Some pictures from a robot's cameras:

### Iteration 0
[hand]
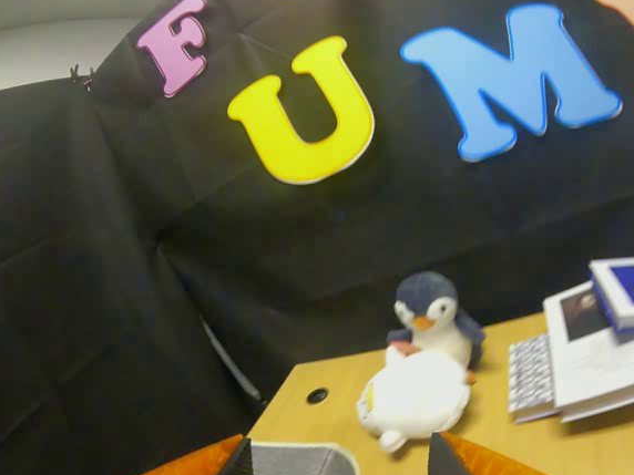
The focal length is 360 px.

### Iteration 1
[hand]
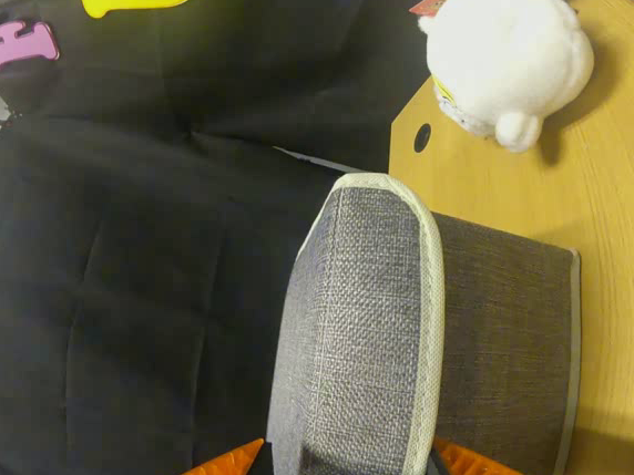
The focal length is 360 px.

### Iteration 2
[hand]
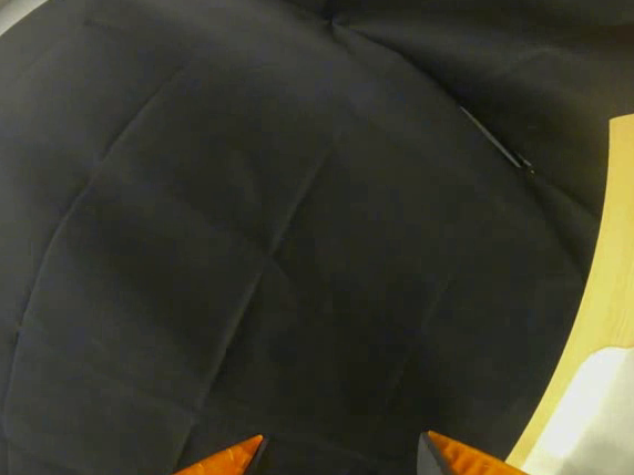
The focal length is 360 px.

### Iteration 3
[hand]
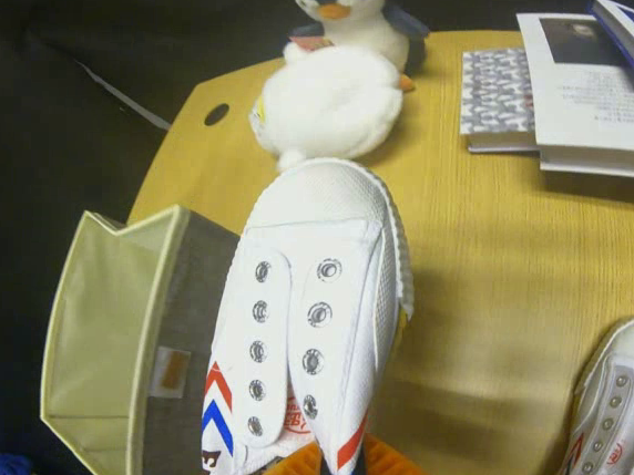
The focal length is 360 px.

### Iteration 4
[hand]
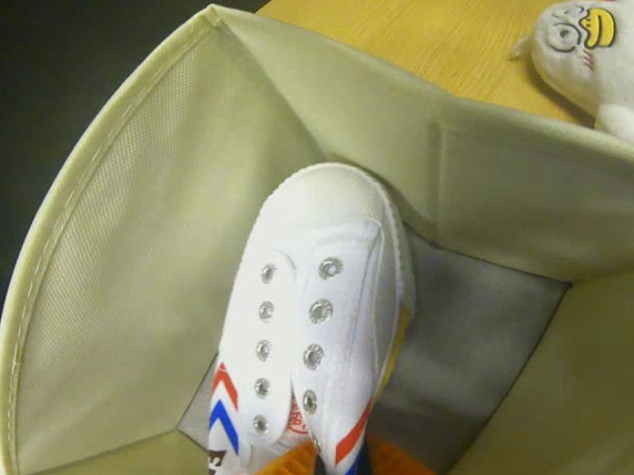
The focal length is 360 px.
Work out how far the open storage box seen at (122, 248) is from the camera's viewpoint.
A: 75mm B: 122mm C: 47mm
B
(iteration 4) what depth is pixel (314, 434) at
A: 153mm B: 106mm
B
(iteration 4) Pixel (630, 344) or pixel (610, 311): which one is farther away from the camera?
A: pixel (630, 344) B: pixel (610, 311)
B
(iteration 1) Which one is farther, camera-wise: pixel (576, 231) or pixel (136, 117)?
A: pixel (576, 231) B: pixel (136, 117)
B
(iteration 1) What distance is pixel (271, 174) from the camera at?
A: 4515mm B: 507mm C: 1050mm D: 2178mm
C
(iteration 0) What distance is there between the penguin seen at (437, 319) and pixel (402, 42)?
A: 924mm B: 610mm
B
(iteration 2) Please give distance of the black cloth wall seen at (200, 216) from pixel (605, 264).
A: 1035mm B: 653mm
B
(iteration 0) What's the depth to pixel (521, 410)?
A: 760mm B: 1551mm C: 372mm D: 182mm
C
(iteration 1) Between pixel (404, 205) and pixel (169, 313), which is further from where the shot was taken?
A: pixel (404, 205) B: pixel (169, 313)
B
